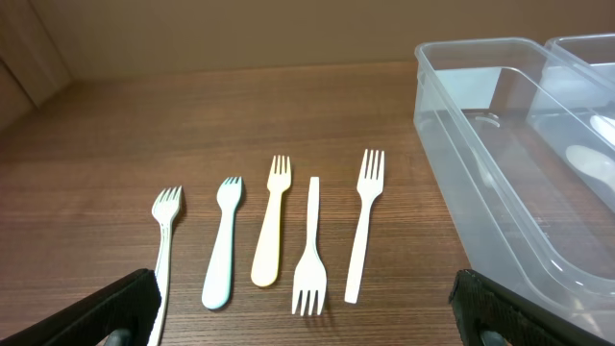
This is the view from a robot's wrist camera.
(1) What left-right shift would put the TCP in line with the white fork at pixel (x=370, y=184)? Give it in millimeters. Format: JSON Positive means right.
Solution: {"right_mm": 68}
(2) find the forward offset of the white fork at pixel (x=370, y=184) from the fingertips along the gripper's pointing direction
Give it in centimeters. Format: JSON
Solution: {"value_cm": 22.6}
